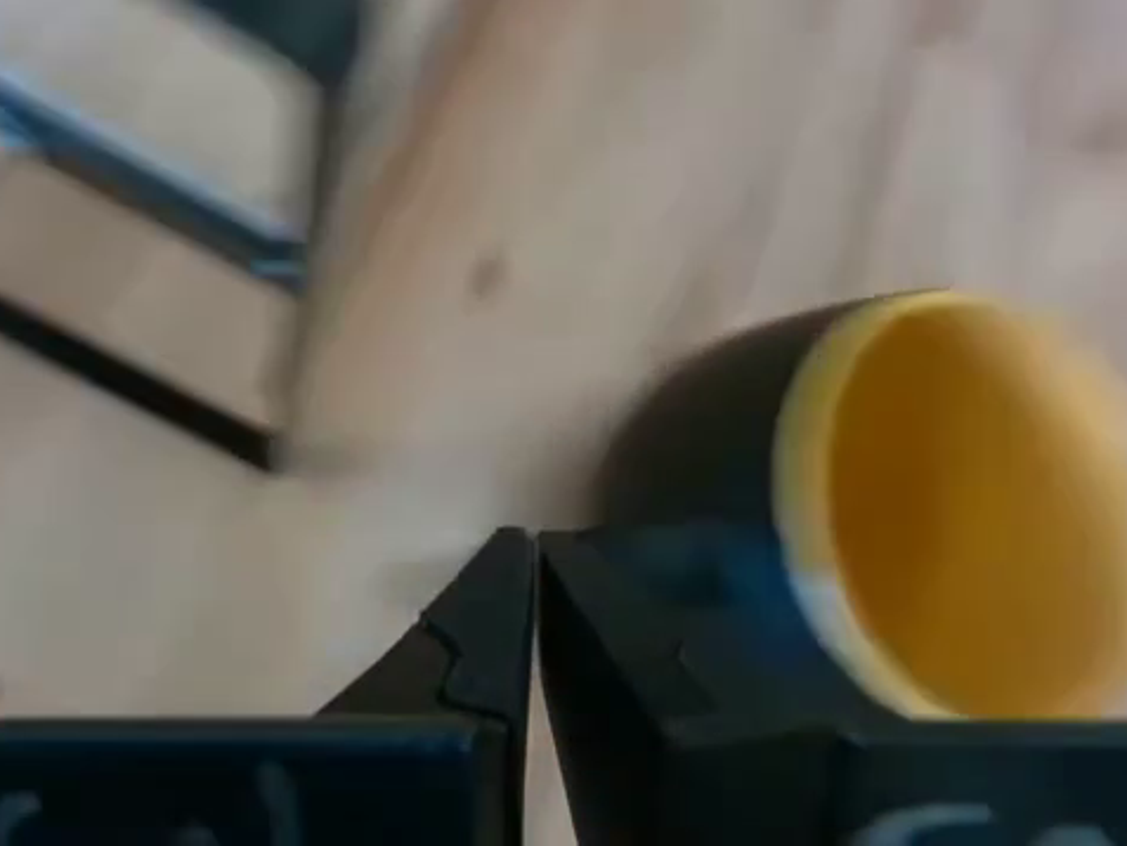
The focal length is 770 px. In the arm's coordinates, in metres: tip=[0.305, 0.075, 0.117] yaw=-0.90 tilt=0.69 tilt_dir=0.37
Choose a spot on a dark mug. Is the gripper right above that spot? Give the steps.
Dark mug: pixel (932, 504)
Going straight down, the gripper lands at: (408, 614)
Gap right in the picture ≈ 0.107 m
Gap up in the picture ≈ 0.021 m
Picture right, in the arm's axes = (cos(yaw), sin(yaw)) = (cos(-0.90), sin(-0.90)) = (0.622, -0.783)
Picture up, in the arm's axes = (-sin(yaw), cos(yaw)) = (0.783, 0.622)
Move = gap right × picture right + gap up × picture up = 0.107 × (0.622, -0.783) + 0.021 × (0.783, 0.622) = (0.083, -0.071) m
Goal = tip + move = (0.305, 0.075) + (0.083, -0.071) = (0.388, 0.004) m
Length of the move = √(0.083² + (-0.071)²) = 0.109 m
Lined up (within 0.02 m)? 0.109 ≥ 0.02, so no
